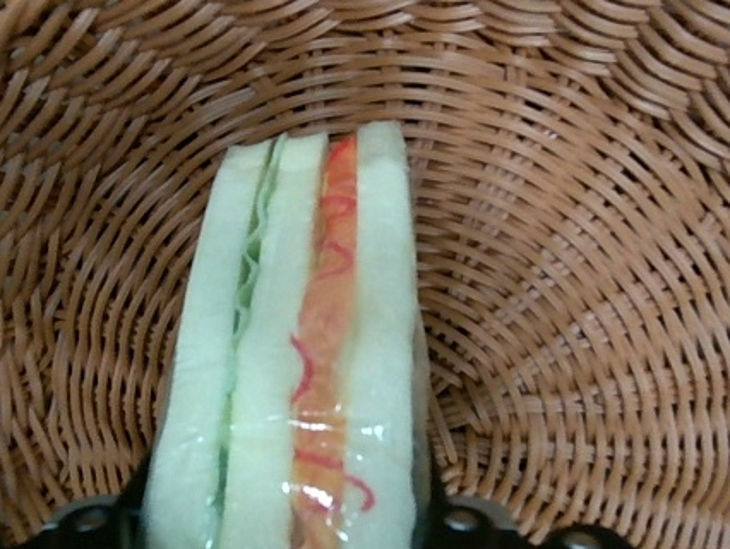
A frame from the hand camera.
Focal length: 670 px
What depth does the camera see the basket at x=617, y=168 at?
17.7 cm
What is the depth value of the sandwich at x=299, y=393?
12.5 cm
Does the gap between the lens and the spot at pixel x=43, y=368 exceed 40 cm?
No
what's the real distance the spot at pixel x=614, y=438 to the basket at x=617, y=168
7.6 cm
Work out how far the spot at pixel x=693, y=287 is from the camera's viewpoint.
18.1 cm
How far from the sandwich at x=299, y=393 is the spot at pixel x=693, y=287?
11.6 cm
How far does the camera sit from the spot at pixel x=357, y=186?
15.0 cm
